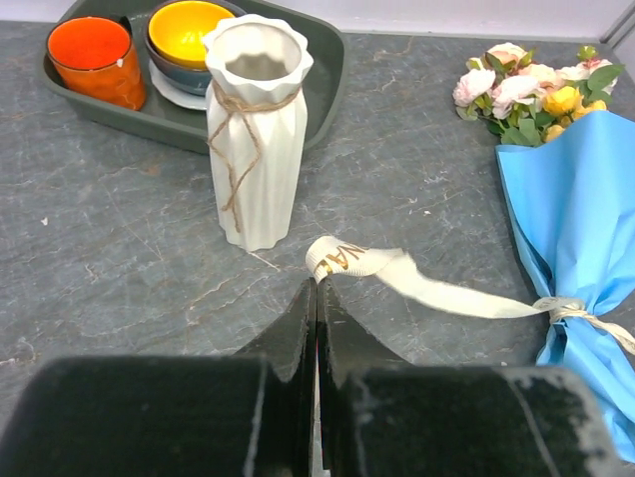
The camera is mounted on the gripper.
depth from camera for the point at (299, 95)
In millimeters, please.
It's 284 millimeters away.
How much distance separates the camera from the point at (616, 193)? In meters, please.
About 0.421 meters from the camera.
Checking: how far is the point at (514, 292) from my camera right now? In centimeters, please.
48.0 centimeters, roughly.
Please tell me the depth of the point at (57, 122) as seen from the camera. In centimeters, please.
Roughly 49.0 centimeters from the viewpoint.
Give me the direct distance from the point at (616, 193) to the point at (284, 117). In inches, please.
Somewhere around 15.0 inches.
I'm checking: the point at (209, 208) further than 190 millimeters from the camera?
Yes.
